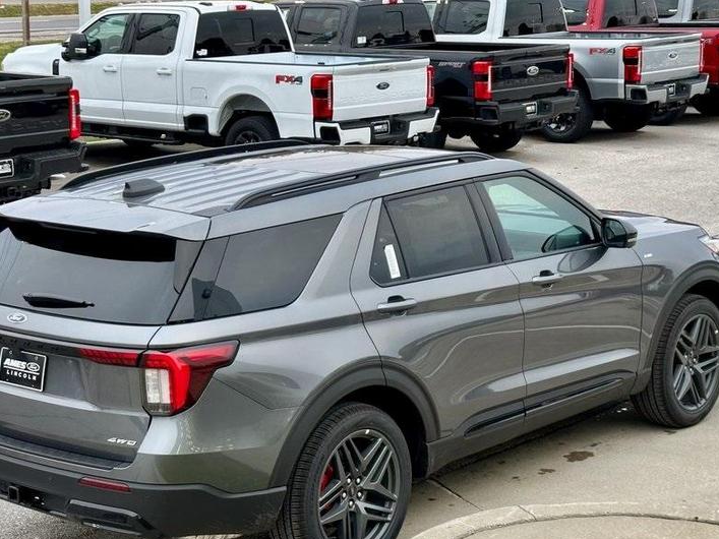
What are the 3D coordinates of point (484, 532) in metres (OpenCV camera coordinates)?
(0.51, 1.07, 5.66)

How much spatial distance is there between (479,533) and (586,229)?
187cm

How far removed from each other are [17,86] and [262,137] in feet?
13.7

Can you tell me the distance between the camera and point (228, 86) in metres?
16.0

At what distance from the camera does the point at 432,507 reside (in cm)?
633

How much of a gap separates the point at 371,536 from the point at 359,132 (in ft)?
32.6

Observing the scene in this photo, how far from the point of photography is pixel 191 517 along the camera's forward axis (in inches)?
199

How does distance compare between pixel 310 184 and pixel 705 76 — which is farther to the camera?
pixel 705 76

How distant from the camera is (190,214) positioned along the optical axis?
5311 millimetres

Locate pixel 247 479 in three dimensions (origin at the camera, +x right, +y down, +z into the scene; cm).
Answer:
(-41, 77, 510)

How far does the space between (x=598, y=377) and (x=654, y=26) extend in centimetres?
1691

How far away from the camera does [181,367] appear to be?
4.92 m

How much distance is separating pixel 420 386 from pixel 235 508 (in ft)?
3.37

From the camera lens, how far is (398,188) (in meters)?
5.98

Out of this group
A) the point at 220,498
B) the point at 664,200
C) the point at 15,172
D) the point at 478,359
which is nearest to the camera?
the point at 220,498

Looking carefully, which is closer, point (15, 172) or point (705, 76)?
point (15, 172)

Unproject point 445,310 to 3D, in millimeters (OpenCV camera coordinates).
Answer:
(367, 175, 5922)

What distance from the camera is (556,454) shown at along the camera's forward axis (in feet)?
23.2

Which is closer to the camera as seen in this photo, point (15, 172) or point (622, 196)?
point (15, 172)

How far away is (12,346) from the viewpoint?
529cm

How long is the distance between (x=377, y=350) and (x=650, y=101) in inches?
583

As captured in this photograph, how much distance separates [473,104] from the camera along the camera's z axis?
56.9 ft

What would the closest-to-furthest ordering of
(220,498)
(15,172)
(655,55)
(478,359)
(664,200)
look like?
(220,498) < (478,359) < (15,172) < (664,200) < (655,55)
